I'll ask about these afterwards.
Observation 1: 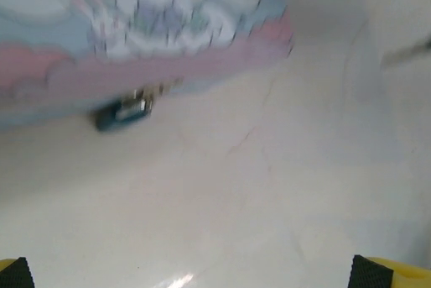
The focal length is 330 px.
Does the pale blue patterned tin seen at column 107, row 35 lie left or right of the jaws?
Pretty sure it's left.
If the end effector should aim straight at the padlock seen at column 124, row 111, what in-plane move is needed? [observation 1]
Move the gripper 32 millimetres to the left and 18 millimetres up.
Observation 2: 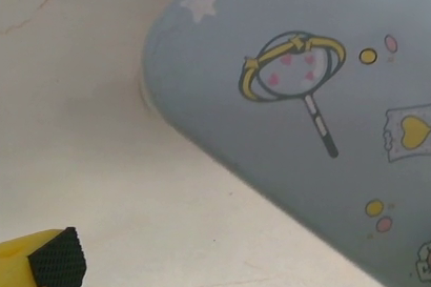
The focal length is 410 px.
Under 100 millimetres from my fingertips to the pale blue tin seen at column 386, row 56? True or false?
True
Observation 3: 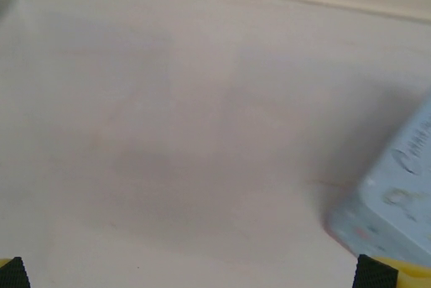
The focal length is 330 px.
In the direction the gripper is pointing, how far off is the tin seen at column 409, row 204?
134 millimetres.
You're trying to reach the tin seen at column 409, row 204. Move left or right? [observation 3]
I'd say right.
